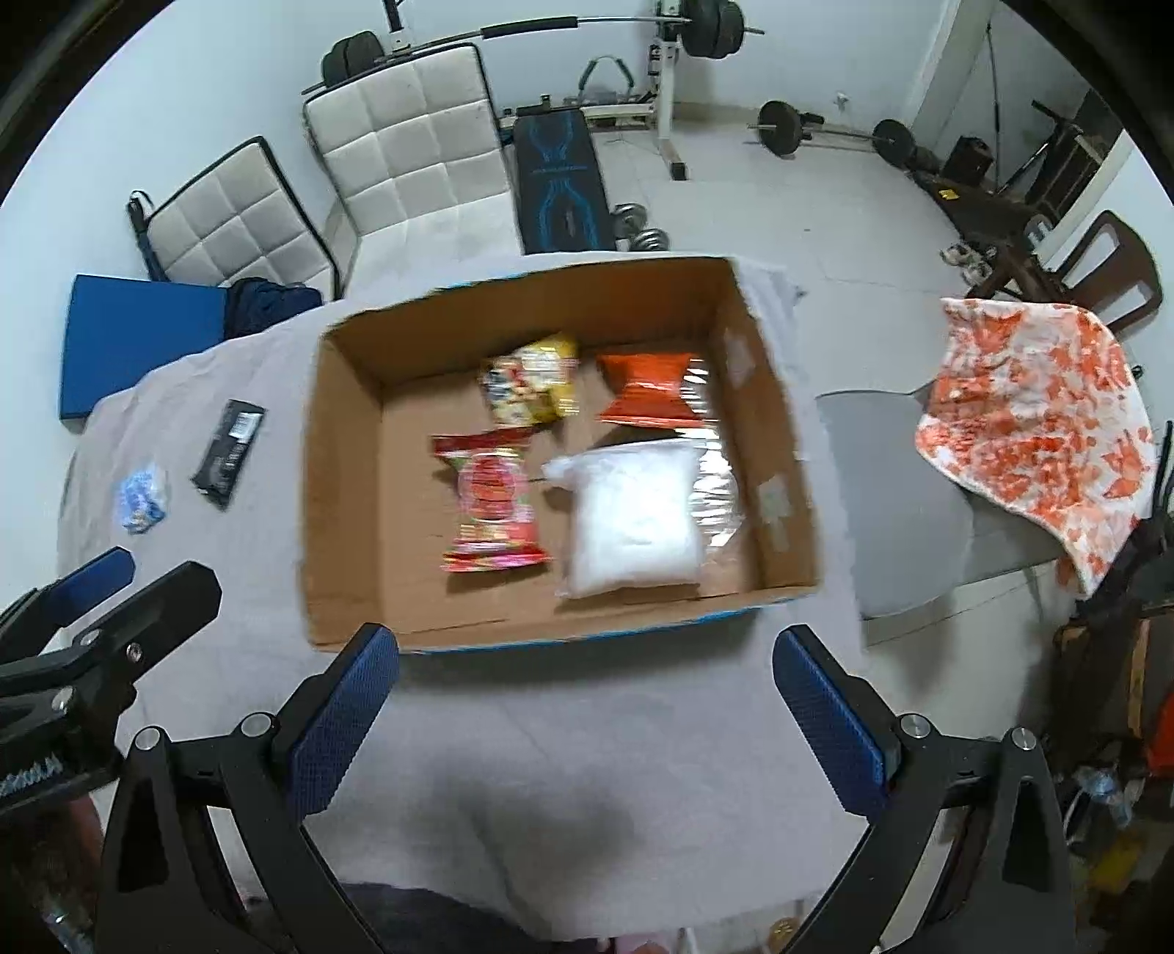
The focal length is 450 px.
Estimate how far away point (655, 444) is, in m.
0.34
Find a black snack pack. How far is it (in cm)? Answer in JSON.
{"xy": [230, 445], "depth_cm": 40.8}
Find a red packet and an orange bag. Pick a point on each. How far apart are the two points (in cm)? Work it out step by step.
Red packet: pixel (499, 531), depth ≈ 34.0 cm
Orange bag: pixel (650, 398), depth ≈ 34.2 cm
Difference in the image plane ≈ 15.5 cm
Depth difference = 34.2 - 34.0 = 0.2 cm
Straight-line distance = sqrt(difference in the image plane^2 + depth difference^2) = sqrt(15.5^2 + 0.2^2) = 15.5 cm
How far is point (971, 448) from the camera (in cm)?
62.8
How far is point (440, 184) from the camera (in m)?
0.84
